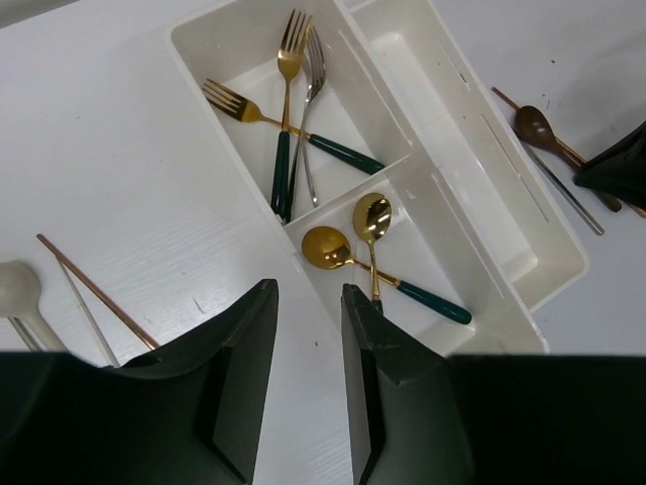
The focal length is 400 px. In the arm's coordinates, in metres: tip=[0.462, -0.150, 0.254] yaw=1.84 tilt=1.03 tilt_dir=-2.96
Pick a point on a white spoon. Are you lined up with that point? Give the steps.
White spoon: at (18, 280)
Where the gripper would land if lowered vertically: (283, 297)
Gap right in the image ≈ -0.226 m
Gap up in the image ≈ 0.012 m
Image right, in the arm's axes = (cos(yaw), sin(yaw)) = (cos(1.84), sin(1.84)) = (-0.266, 0.964)
Image up, in the arm's axes = (-sin(yaw), cos(yaw)) = (-0.964, -0.266)
Move = gap right * image right + gap up * image up = -0.226 * (-0.266, 0.964) + 0.012 * (-0.964, -0.266) = (0.049, -0.221) m
Target = tip + move = (0.462, -0.150) + (0.049, -0.221) = (0.511, -0.371) m
Distance to move = sqrt(0.049^2 + (-0.221)^2) = 0.226 m
Lined up (within 0.02 m)? 0.226 >= 0.02, so no
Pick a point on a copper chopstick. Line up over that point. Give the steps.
Copper chopstick: at (108, 302)
Where the gripper would land if lowered vertically: (283, 297)
Gap right in the image ≈ -0.158 m
Gap up in the image ≈ -0.006 m
Image right, in the arm's axes = (cos(yaw), sin(yaw)) = (cos(1.84), sin(1.84)) = (-0.266, 0.964)
Image up, in the arm's axes = (-sin(yaw), cos(yaw)) = (-0.964, -0.266)
Move = gap right * image right + gap up * image up = -0.158 * (-0.266, 0.964) + (-0.006) * (-0.964, -0.266) = (0.048, -0.151) m
Target = tip + move = (0.462, -0.150) + (0.048, -0.151) = (0.510, -0.301) m
Distance to move = sqrt(0.048^2 + (-0.151)^2) = 0.158 m
Lined up before moving (within 0.02 m)? 0.158 >= 0.02, so no
